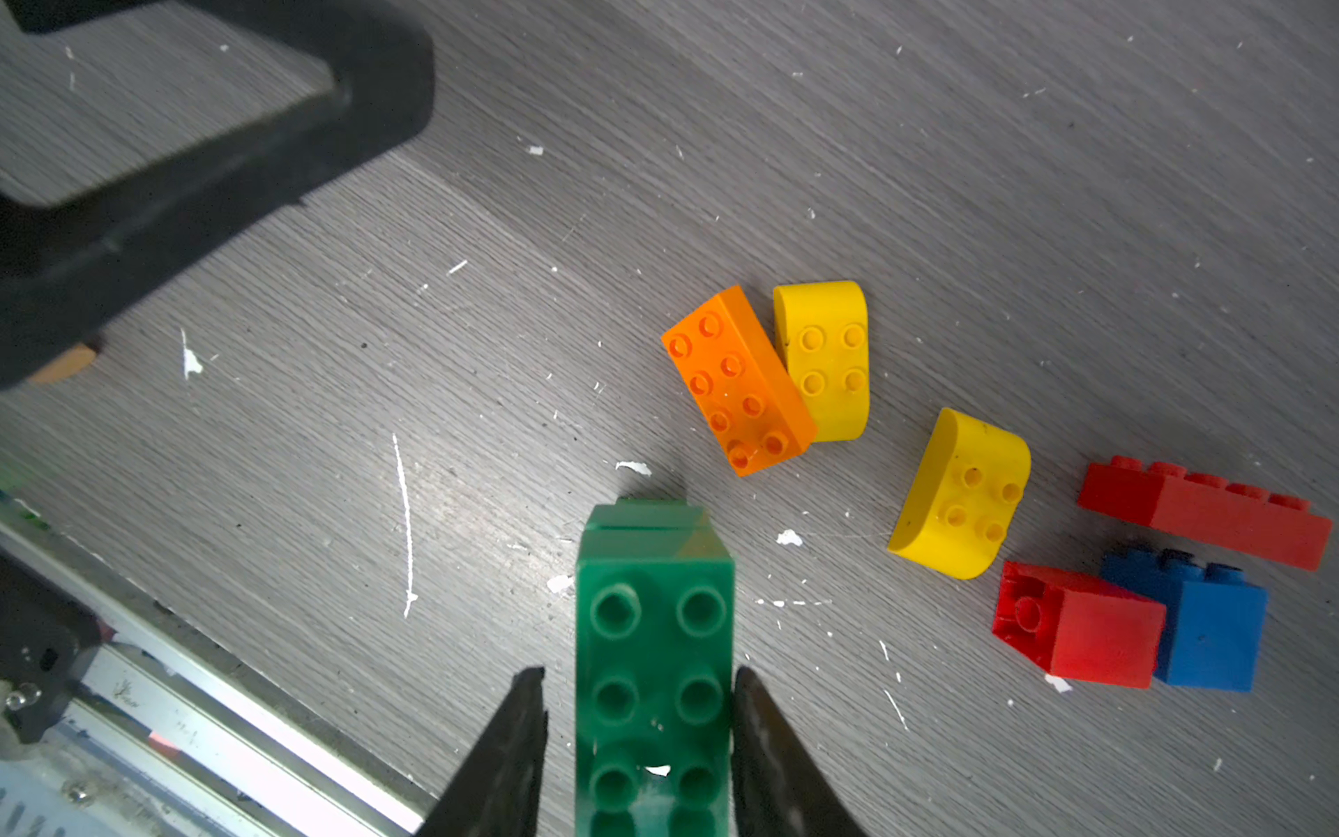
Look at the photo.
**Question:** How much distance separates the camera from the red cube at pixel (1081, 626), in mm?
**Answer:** I'd say 176 mm.

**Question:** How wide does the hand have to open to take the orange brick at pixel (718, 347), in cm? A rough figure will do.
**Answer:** I'd estimate 4 cm.

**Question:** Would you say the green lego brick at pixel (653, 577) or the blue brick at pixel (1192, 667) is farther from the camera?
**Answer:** I'd go with the blue brick.

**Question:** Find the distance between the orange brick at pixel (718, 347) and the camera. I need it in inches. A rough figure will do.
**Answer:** I'd estimate 7 in.

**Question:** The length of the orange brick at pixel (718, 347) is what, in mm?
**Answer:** 61 mm end to end.

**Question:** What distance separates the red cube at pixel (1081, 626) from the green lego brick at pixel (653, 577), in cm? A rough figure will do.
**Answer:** Roughly 19 cm.

